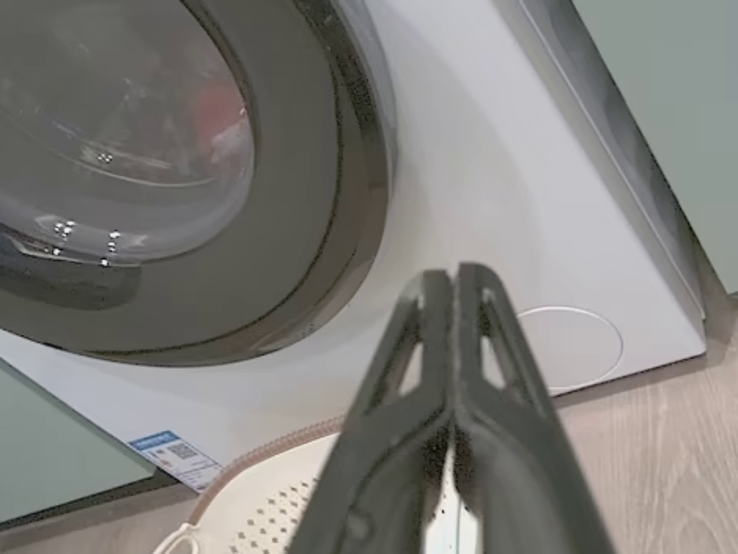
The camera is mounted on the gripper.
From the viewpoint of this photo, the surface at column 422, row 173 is 53 centimetres away.
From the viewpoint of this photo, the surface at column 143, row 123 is 58 centimetres away.
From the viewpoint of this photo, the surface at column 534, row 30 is 45 centimetres away.
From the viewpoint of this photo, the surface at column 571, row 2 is 43 centimetres away.
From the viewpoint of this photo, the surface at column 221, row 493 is 72 centimetres away.
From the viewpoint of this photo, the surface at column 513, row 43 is 45 centimetres away.
